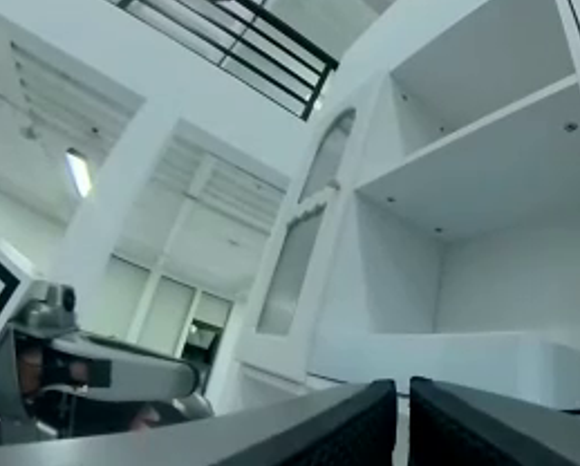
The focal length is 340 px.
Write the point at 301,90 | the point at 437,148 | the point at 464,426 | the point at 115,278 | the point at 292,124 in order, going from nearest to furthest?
the point at 464,426
the point at 437,148
the point at 292,124
the point at 301,90
the point at 115,278

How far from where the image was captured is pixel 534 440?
0.056 metres

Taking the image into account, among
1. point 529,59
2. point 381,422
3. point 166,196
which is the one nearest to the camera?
point 381,422

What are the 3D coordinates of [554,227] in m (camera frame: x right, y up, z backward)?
(0.406, 0.003, -0.421)

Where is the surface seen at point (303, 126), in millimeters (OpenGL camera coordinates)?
(68, 703, -2225)

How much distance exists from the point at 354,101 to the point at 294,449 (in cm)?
76.2

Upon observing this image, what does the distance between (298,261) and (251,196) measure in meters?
2.224

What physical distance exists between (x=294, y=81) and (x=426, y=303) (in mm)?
2417

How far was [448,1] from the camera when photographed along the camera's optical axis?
1.213m

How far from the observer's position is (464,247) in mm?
587

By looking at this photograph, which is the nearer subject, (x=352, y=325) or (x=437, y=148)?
(x=437, y=148)

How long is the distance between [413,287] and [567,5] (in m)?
0.512

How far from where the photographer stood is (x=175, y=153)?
2.633 metres

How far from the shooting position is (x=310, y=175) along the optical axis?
2.632 feet

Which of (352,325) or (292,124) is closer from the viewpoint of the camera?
(352,325)

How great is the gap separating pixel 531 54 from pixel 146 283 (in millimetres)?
5741

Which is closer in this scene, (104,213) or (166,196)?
(104,213)

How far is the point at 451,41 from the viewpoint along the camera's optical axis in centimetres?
53.6

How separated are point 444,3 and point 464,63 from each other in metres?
1.056

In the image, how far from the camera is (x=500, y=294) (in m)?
0.475

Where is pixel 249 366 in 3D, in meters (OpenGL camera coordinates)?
(-0.085, -0.254, -0.659)

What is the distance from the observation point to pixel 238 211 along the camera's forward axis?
10.191 feet

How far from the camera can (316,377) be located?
0.444 metres
